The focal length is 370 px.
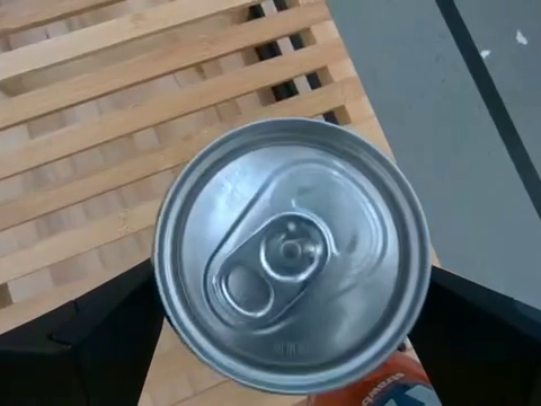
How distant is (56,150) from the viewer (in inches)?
7.72

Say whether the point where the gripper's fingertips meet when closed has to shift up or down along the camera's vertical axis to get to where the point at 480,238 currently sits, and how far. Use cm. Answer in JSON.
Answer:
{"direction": "down", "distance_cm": 10.9}

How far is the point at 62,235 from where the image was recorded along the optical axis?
0.625 ft

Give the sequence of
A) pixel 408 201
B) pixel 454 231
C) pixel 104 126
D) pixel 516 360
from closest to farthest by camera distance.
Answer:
pixel 516 360 → pixel 408 201 → pixel 104 126 → pixel 454 231

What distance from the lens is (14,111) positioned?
196mm

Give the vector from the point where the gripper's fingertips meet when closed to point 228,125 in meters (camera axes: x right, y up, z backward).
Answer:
(-0.029, 0.063, -0.099)

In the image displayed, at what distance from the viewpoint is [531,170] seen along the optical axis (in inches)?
56.39

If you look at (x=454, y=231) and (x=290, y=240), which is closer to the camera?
(x=290, y=240)

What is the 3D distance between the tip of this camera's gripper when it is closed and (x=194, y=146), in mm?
120

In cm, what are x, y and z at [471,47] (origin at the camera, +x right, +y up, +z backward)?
(78.2, 60.4, -146.1)

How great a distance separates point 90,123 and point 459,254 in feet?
4.54

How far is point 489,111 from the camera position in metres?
1.44

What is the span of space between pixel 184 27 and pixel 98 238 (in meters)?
0.14

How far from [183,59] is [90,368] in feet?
0.63

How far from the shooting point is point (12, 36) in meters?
0.20

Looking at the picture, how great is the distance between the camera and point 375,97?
1.36 m

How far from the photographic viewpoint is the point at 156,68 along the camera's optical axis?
0.21 meters

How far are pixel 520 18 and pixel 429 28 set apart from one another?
1.325ft

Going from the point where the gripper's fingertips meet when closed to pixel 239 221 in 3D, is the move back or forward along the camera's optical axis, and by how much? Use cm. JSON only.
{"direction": "back", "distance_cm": 2.6}

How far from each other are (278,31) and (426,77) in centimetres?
136.6

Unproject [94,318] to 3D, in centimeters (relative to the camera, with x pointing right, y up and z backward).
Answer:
(-3.2, -2.1, -6.5)

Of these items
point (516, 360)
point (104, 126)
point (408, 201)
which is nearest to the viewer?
point (516, 360)

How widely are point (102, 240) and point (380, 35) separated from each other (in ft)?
4.80

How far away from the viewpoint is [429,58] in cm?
142.2

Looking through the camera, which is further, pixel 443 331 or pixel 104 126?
pixel 104 126

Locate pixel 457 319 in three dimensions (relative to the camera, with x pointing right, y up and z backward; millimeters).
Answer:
(40, -25, -81)

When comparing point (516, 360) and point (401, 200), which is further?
point (401, 200)
